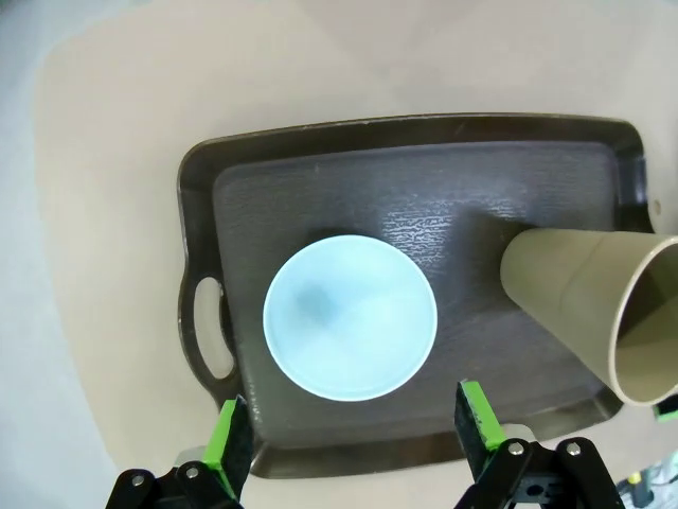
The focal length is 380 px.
(1) Tell me: the tan cup at pixel (593, 306) or the bowl at pixel (350, 318), which is nearer the camera?
Solution: Closer: the tan cup
(2) Which object, pixel (153, 457) or pixel (206, 101), has more distance to the camera?
Solution: It would be pixel (153, 457).
(3) Compared with pixel (291, 478), is pixel (219, 489) farther from the camera?
Solution: no
(4) Pixel (399, 292) vs pixel (292, 455), which is nearer the lens?
Solution: Should be pixel (399, 292).
(5) Report the point-to-point distance between the bowl at pixel (350, 318) and the tan cup at pixel (593, 306).
Solution: roughly 172 mm
(6) Range to pixel (418, 15)?
Solution: Approximately 262 mm.
(7) If you stretched a string from pixel (219, 489) straight to pixel (292, 455), how long would it be?
Solution: Around 259 mm, point to point.
